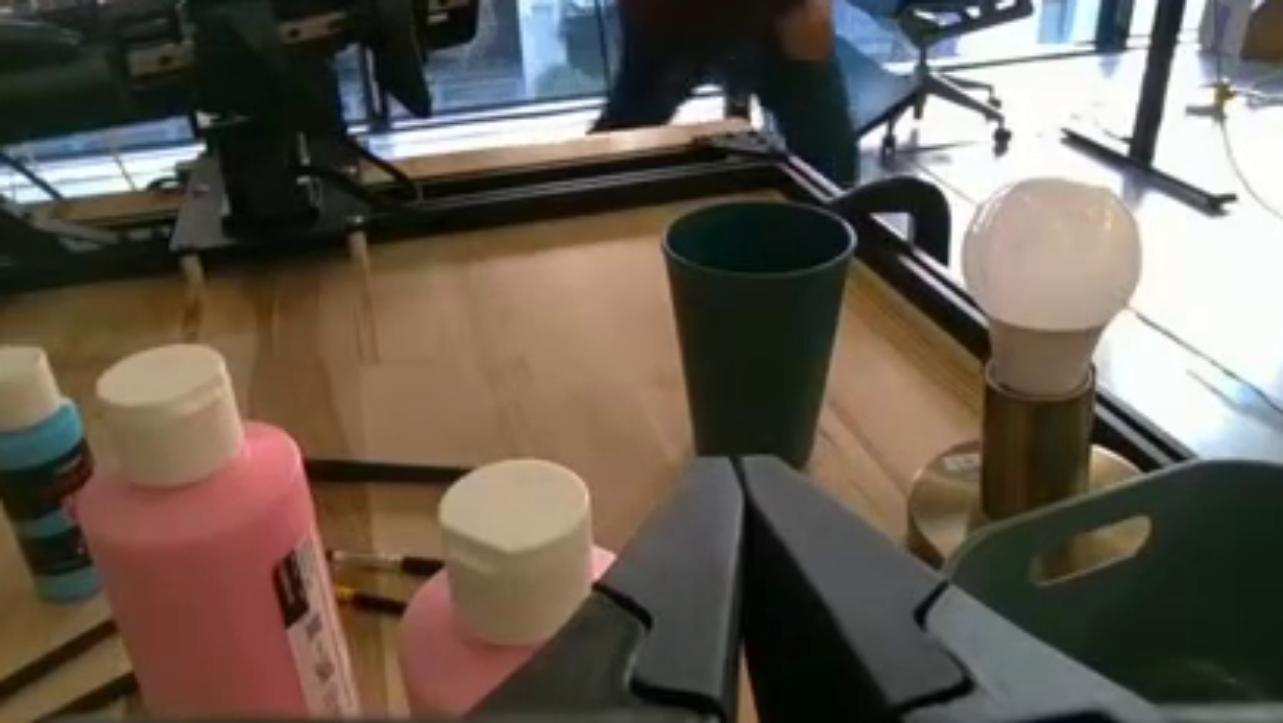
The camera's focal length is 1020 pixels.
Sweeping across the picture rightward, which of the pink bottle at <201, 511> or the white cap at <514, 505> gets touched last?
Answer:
the white cap
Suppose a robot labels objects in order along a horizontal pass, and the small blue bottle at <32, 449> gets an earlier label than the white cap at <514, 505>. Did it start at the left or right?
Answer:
left
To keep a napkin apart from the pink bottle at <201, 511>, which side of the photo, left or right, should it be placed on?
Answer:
right
